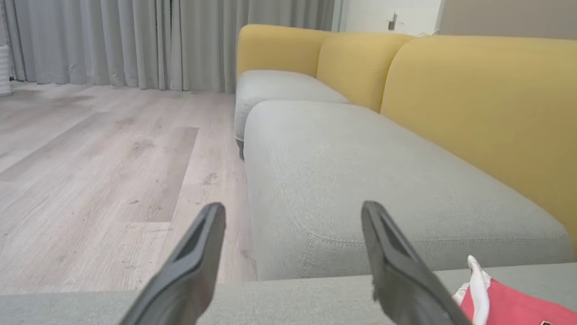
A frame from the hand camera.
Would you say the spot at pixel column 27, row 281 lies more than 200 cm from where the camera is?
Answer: No.
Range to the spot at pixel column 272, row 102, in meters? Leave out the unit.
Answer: 1.454
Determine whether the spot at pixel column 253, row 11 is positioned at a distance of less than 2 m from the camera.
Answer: No.
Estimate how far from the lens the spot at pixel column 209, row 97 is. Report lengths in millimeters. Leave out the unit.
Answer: 3256
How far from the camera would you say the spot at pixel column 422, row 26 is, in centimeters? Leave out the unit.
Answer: 187.1
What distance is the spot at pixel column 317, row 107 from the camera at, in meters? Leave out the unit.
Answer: 1.333
